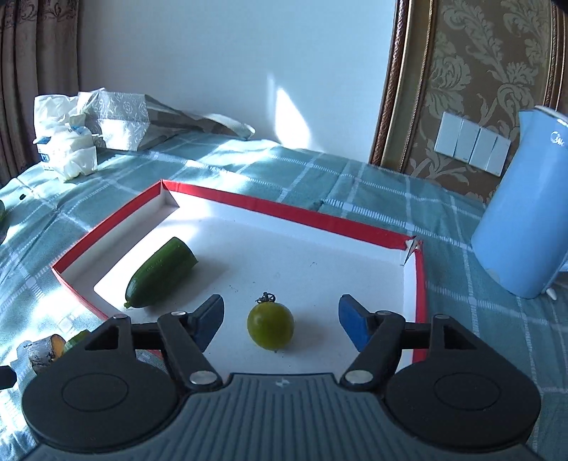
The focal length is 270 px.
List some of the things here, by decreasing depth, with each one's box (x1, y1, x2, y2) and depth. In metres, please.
- silver plastic bag: [78, 88, 255, 151]; 0.450 m
- white wall switch: [434, 112, 462, 157]; 0.448 m
- white wall switch: [454, 120, 480, 163]; 0.412 m
- white wall switch: [485, 135, 511, 177]; 0.407 m
- white wall switch: [469, 128, 498, 170]; 0.406 m
- green cucumber: [124, 237, 198, 308]; 0.204 m
- green tomato: [247, 293, 295, 351]; 0.172 m

